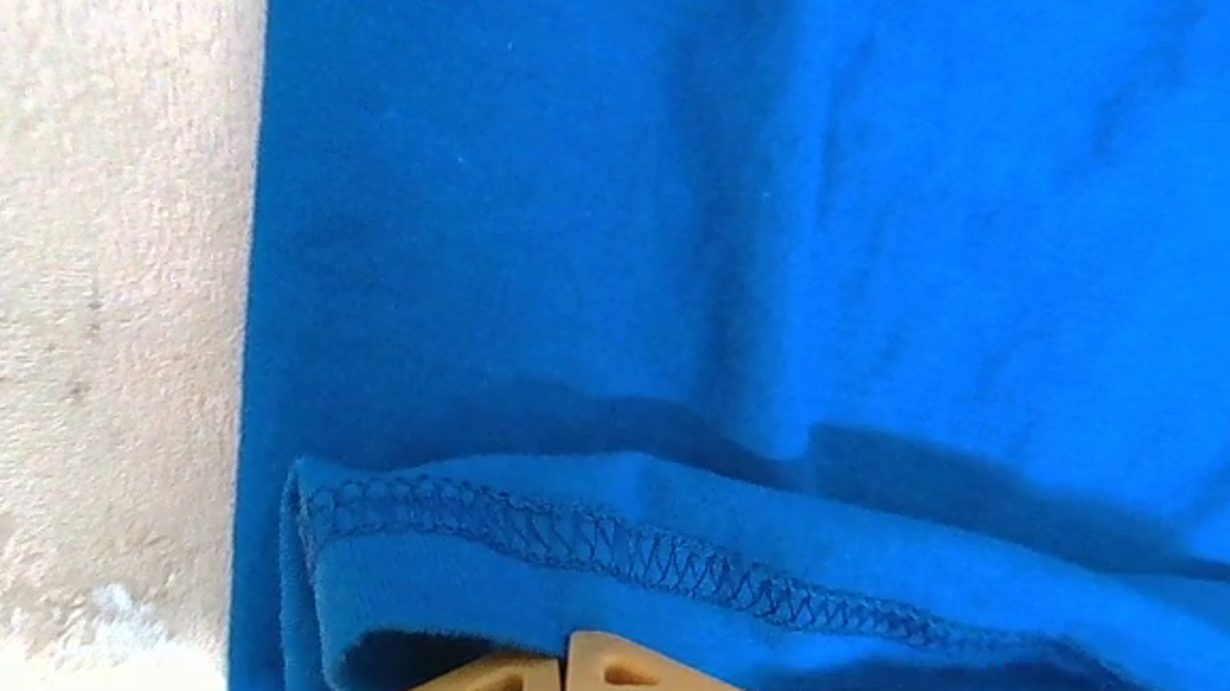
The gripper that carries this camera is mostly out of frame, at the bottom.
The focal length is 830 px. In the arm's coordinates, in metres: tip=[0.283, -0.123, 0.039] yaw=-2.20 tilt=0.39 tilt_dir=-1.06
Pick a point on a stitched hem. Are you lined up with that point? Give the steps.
Stitched hem: at (583, 549)
Where the gripper would land: (530, 596)
Error right in the image: about 0.004 m
Error up in the image: about 0.014 m
Image right, in the arm's axes = (cos(yaw), sin(yaw)) = (cos(-2.20), sin(-2.20)) = (-0.589, -0.808)
Image up, in the arm's axes = (-sin(yaw), cos(yaw)) = (0.808, -0.589)
Move = error right * image right + error up * image up = 0.004 * (-0.589, -0.808) + 0.014 * (0.808, -0.589) = (0.009, -0.011) m
Target = tip + move = (0.283, -0.123) + (0.009, -0.011) = (0.292, -0.134) m
Length of the move = sqrt(0.009^2 + (-0.011)^2) = 0.014 m
Lined up (within 0.02 m)? 0.014 < 0.02, so yes
